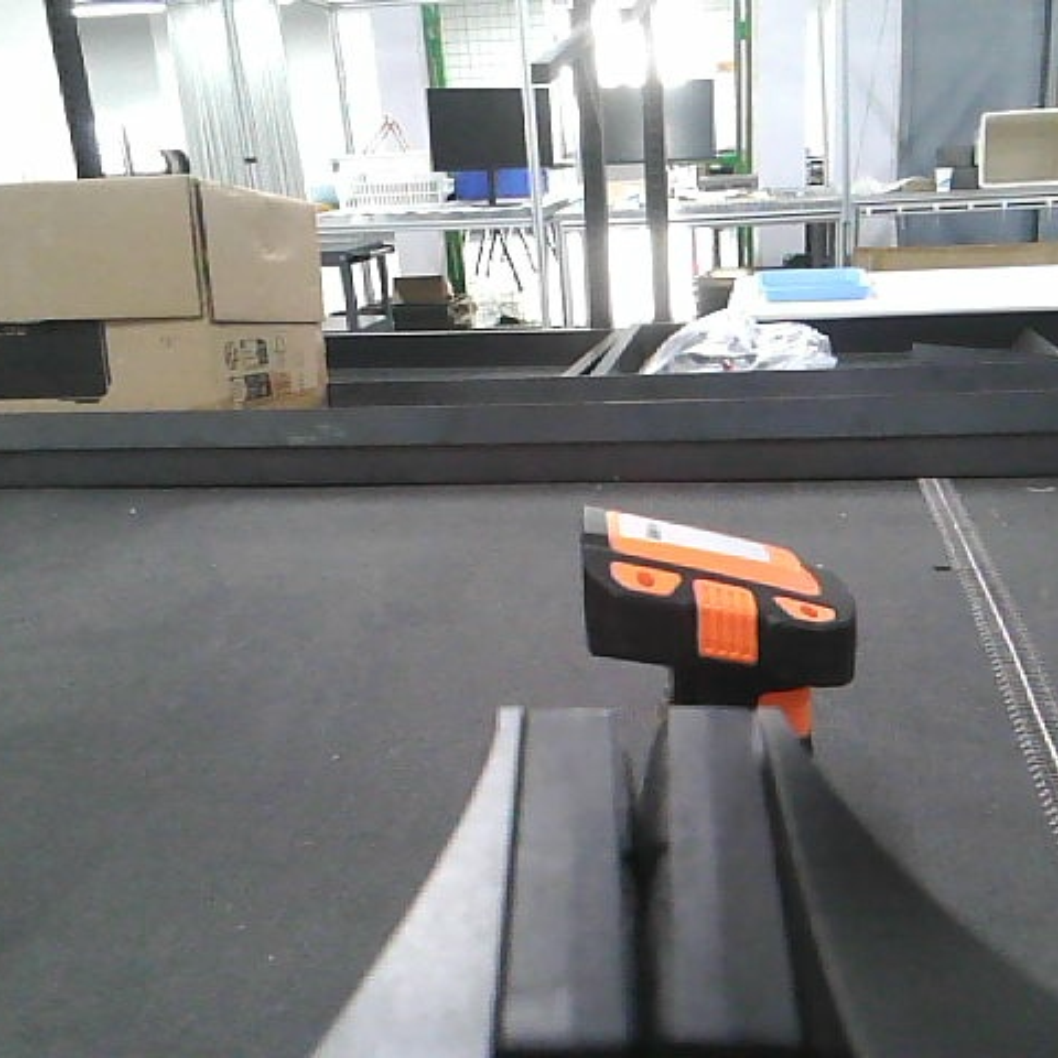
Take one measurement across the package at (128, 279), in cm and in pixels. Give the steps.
Actual span ≈ 22.2 cm
Opposite edges: (127, 179), (130, 409)
Span in pixels = √((130 - 127)² + (409 - 179)²) = 230 px
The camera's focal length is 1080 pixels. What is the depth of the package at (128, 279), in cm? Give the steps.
Distance = focal length × actual span / span in pixels = 1080 × 22.2 / 230 = 104.2 cm
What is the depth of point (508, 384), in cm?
130.1
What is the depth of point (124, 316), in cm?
105.5
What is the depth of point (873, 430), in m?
0.980
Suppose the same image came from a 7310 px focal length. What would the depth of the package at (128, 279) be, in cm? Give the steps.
Distance = focal length × actual span / span in pixels = 7310 × 22.2 / 230 = 705.6 cm
